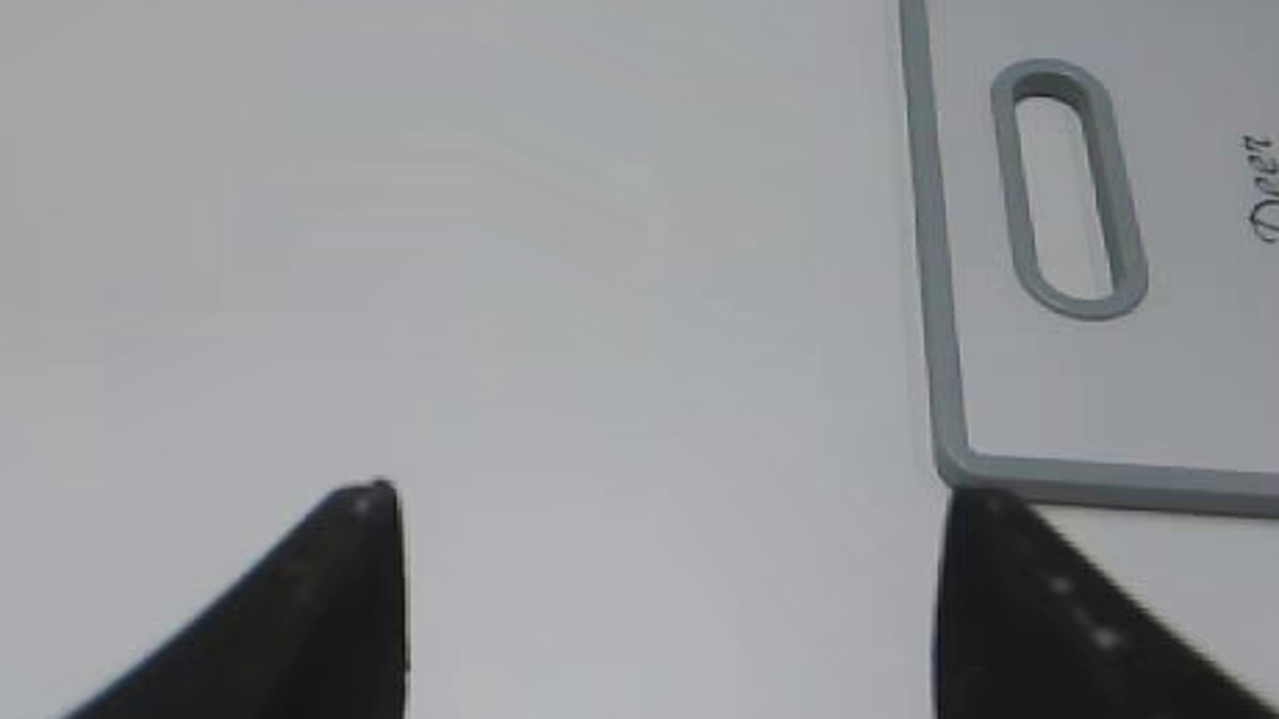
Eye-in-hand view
If the camera swivels sideways, in which direction, left or right, does the handle get centred before it is lost?
right

Which half of the photo could you skip when looking for the handle, left or right?
left

